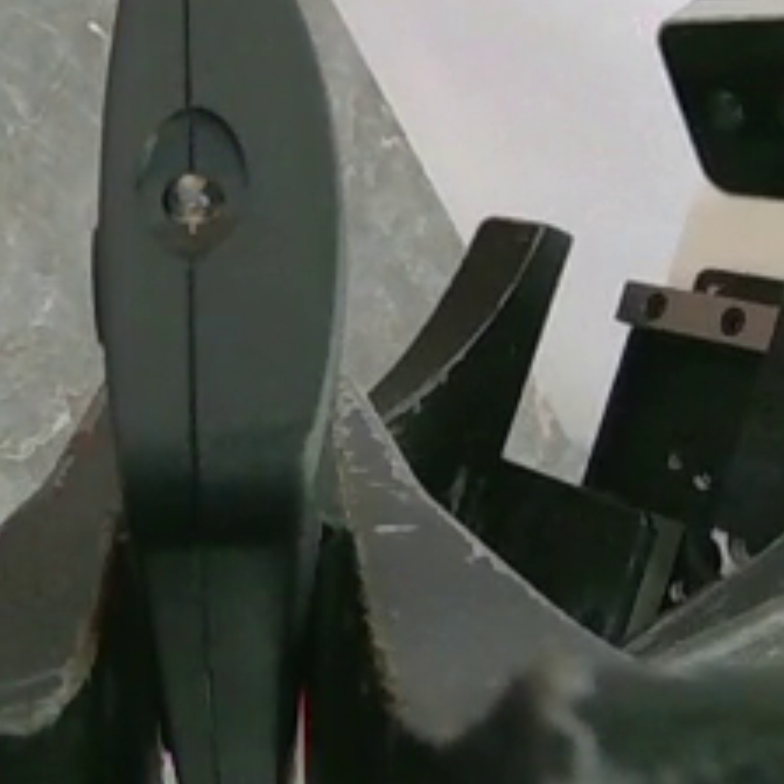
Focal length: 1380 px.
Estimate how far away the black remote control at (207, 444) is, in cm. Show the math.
Actual size ≈ 1.2 cm
Opposite edges: (113, 444), (327, 444)
Apparent size = 327 - 113 = 214 px
Distance = focal length * actual size / apparent size = 1380 * 1.2 / 214 = 7.7 cm
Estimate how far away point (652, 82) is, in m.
0.752
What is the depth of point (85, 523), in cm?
10.1
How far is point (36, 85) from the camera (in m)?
0.547
